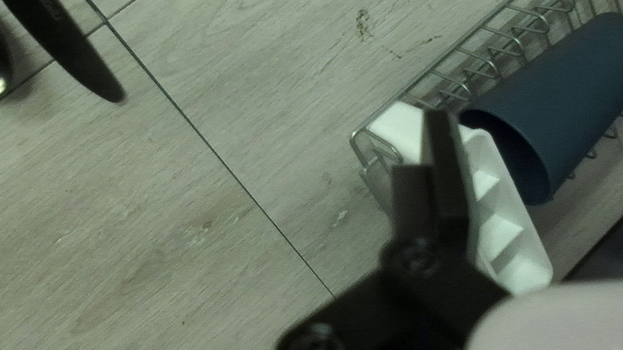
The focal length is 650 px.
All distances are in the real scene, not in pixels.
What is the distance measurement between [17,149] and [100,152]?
43mm

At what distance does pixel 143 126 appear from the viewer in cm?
40.1

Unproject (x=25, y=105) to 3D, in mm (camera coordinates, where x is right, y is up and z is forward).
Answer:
(-153, 38, 368)

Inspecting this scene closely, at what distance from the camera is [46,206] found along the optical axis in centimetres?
39.3

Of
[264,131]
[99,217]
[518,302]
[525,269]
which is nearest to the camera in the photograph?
[518,302]

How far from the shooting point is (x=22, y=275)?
0.403 meters

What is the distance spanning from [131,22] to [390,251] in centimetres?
30.6

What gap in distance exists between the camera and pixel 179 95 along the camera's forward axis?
40.4 cm

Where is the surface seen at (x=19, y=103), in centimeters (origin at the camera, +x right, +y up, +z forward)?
(-15.6, 3.9, 36.6)

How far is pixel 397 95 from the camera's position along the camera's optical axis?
476 mm

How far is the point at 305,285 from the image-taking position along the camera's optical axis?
1.644ft

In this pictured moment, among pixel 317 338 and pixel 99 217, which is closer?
pixel 317 338

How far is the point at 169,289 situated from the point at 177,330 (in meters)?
0.034

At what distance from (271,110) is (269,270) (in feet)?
0.394

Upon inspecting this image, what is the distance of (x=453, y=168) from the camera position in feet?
0.400

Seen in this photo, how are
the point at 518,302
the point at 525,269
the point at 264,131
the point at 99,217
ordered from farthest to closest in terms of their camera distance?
the point at 525,269 > the point at 264,131 > the point at 99,217 > the point at 518,302

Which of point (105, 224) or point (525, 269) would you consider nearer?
point (105, 224)

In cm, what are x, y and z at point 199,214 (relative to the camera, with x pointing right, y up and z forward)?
(-7.2, -2.6, 43.9)

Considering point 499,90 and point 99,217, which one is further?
point 499,90

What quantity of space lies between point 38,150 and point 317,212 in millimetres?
190

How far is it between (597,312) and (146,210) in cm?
37.0

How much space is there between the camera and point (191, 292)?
458 mm

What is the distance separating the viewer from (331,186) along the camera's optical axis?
479mm
